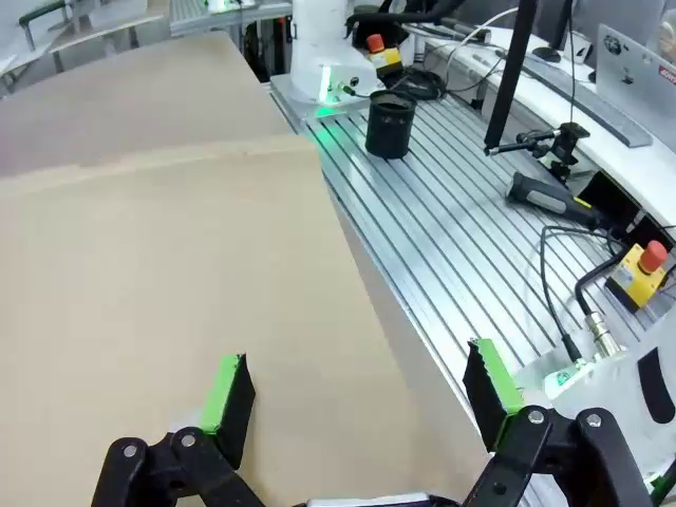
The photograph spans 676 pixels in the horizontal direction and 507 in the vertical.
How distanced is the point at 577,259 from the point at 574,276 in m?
0.040

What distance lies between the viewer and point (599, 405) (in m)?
0.252

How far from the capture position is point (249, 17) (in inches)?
56.98

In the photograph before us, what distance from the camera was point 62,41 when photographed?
4.042ft

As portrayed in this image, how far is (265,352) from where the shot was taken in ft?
0.708

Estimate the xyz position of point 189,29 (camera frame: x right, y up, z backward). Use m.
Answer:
(-0.660, 1.021, -1.400)

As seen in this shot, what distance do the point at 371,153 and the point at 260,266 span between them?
46.6 cm

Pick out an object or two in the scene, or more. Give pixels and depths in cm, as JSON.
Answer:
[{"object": "cardboard", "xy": [160, 297], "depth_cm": 24.0}, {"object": "black cup", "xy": [390, 124], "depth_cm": 61.8}]

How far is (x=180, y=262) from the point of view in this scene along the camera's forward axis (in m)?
0.262

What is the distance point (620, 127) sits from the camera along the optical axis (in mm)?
609

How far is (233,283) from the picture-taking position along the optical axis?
0.250 metres

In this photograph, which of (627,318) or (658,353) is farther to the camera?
(627,318)

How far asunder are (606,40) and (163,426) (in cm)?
102.6

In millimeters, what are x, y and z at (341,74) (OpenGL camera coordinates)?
(7, 374, -716)

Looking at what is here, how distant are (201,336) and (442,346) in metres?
0.288

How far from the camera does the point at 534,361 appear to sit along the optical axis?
395 millimetres

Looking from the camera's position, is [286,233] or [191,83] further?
[191,83]

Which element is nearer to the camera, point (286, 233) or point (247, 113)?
point (286, 233)
